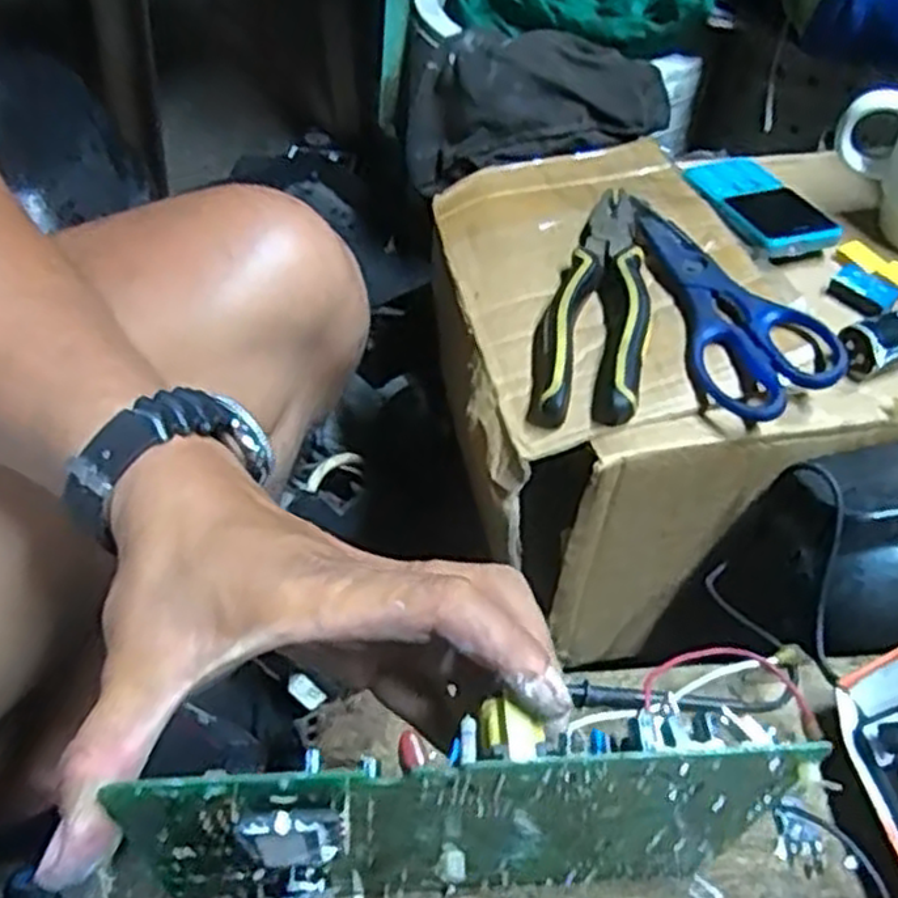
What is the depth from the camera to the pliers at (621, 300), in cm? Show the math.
Edge pixels: (624, 191), (592, 418)
True size parallel to the image plane ≈ 13.3 cm
Size in pixels = √((624 - 592)² + (418 - 191)²) = 229 px
Focal length ≈ 900 px
Distance = focal length · true size / size in pixels = 900 · 13.3 / 229 = 52.3 cm
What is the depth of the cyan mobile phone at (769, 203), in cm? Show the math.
Edge pixels: (695, 160), (818, 254)
True size parallel to the image plane ≈ 10.3 cm
Size in pixels = √((818 - 695)² + (254 - 160)²) = 155 px
Distance = focal length · true size / size in pixels = 900 · 10.3 / 155 = 59.8 cm
